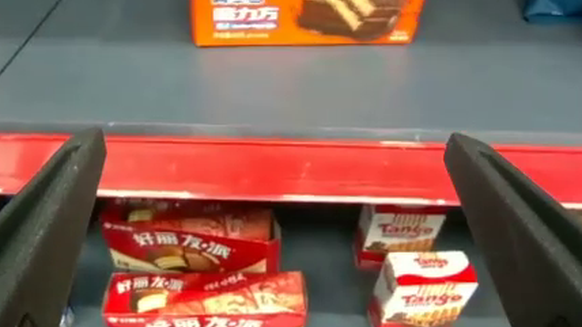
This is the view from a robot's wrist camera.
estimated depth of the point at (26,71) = 0.31 meters
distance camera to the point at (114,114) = 0.27 meters
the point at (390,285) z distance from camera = 0.54 meters
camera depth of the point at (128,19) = 0.37 meters
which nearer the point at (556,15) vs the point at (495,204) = the point at (495,204)
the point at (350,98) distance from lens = 0.31 meters
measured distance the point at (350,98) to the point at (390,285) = 0.31 meters
